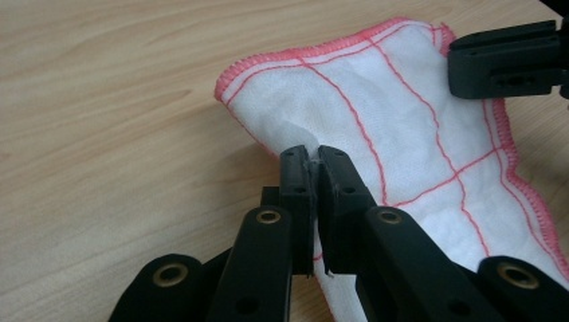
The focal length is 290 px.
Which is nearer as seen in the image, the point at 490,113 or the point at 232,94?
the point at 232,94

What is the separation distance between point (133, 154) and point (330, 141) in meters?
0.102

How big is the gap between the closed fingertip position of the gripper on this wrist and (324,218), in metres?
0.029

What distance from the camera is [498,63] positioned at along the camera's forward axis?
11.3cm

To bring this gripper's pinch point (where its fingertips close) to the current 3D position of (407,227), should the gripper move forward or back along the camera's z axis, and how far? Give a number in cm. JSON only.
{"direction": "back", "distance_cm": 4.7}

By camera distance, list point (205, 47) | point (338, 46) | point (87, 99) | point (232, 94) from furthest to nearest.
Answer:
point (205, 47), point (87, 99), point (338, 46), point (232, 94)

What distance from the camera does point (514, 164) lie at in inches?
6.98

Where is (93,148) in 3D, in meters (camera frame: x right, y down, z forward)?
(-0.097, -0.007, 0.147)

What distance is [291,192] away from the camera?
0.260 ft

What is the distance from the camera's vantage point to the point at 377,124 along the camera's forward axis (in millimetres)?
123

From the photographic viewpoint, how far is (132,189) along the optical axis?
0.140 metres

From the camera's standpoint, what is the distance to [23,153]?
139 millimetres

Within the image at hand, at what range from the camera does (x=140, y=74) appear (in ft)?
0.571

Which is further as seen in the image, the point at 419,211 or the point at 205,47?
the point at 205,47

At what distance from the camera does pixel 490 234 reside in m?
0.150

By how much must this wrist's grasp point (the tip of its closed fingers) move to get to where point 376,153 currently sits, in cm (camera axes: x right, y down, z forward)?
(2.9, -1.1, 0.8)

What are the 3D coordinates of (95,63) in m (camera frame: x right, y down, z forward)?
(-0.113, -0.058, 0.173)

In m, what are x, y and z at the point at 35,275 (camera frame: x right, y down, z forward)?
(-0.100, 0.046, 0.116)

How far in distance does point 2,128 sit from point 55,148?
0.028m

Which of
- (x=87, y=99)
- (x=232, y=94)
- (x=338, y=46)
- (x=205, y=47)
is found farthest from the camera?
(x=205, y=47)

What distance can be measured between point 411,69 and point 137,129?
0.144m

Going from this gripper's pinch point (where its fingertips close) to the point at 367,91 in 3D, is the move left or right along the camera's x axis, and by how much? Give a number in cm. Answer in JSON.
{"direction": "right", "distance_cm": 2.6}

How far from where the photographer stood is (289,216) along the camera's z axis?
0.072 meters

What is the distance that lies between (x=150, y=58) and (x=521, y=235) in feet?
0.775

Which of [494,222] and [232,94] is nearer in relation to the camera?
[232,94]

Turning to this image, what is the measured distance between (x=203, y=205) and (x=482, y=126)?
0.157m

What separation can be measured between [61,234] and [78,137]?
0.164ft
